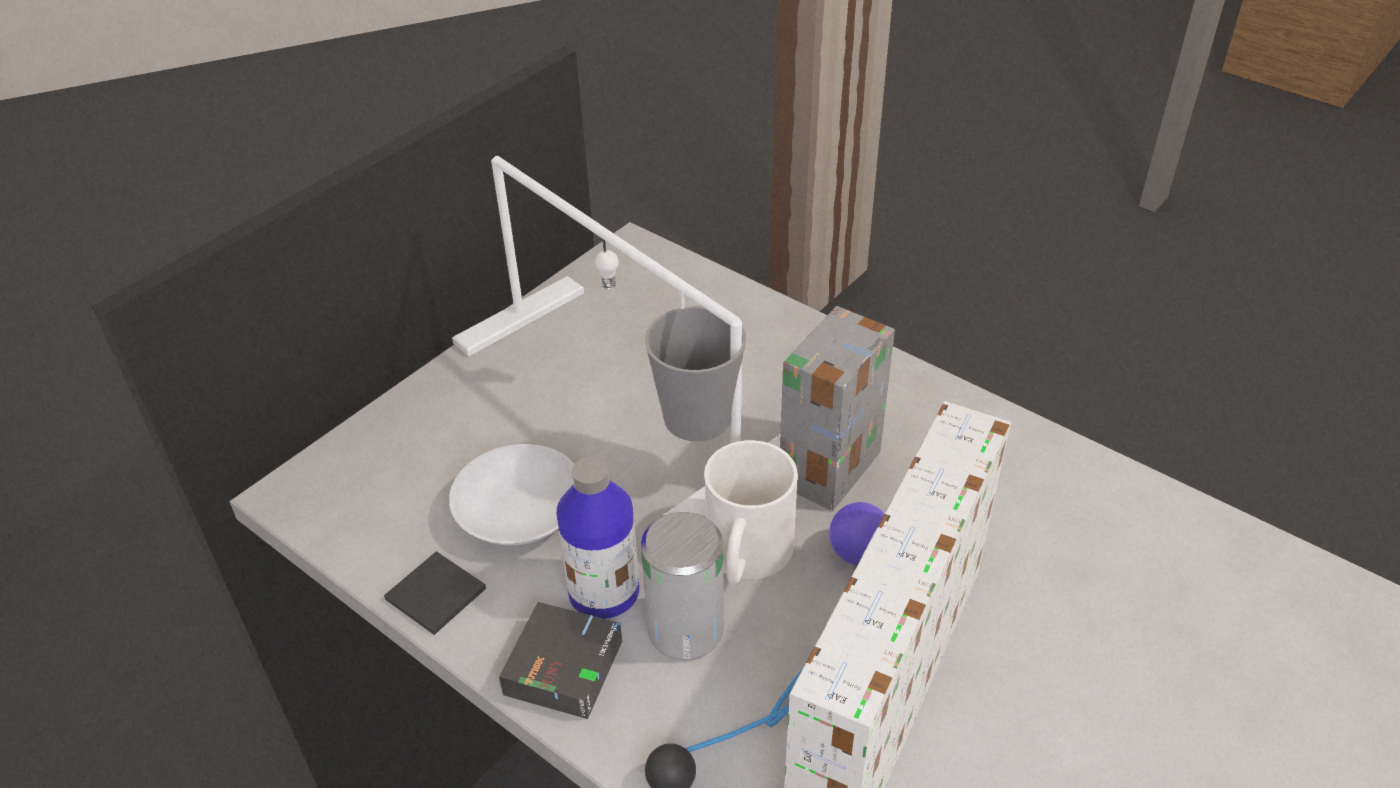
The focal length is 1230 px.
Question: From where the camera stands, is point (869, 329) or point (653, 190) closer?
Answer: Point (869, 329)

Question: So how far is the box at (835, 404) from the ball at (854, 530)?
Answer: 11.3 centimeters

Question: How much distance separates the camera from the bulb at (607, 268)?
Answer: 115.8 centimeters

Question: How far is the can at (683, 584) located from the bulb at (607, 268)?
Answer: 33.7 centimeters

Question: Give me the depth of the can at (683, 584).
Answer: 97.0 centimeters

